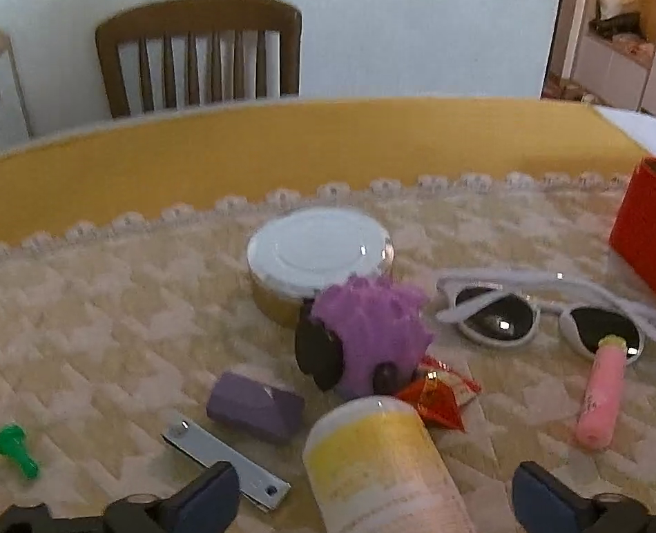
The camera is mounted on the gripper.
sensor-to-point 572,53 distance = 104.4 inches
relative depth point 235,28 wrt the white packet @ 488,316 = not visible
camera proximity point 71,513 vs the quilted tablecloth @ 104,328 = point 71,513
